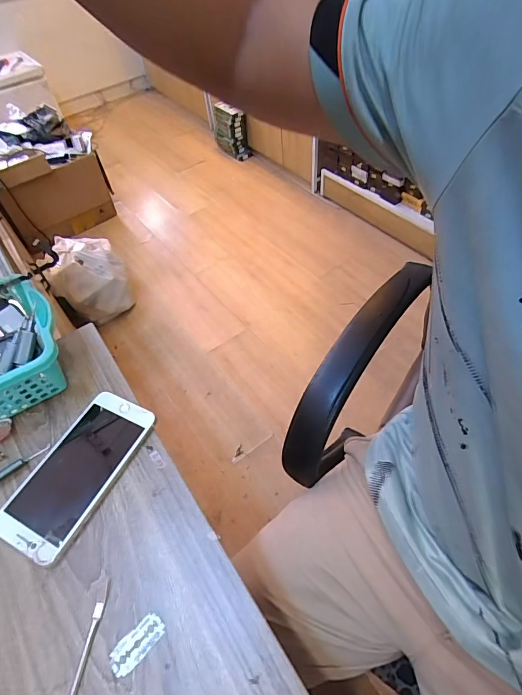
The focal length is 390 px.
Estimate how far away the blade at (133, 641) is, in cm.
28.8
